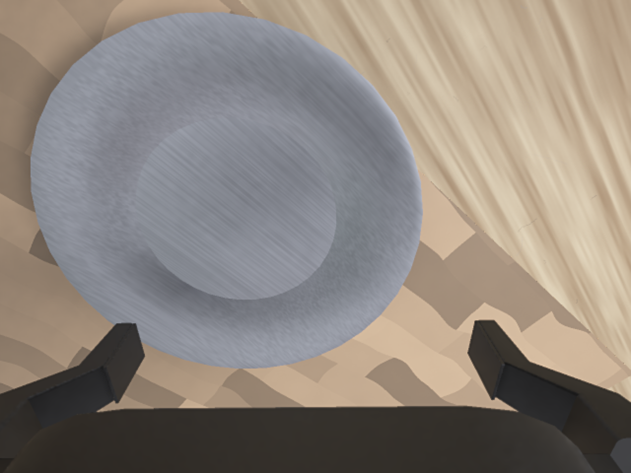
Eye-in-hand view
What's the depth to the plate at pixel 226,189? Tell me briefly.
Answer: It's roughly 15.2 cm from the lens.
Camera distance of the spot at 259,108? Tell me briefly.
Answer: 13.4 cm.
how far away is the spot at 88,68 from the camera in this shot
Tell me briefly.
Answer: Around 11.9 cm.
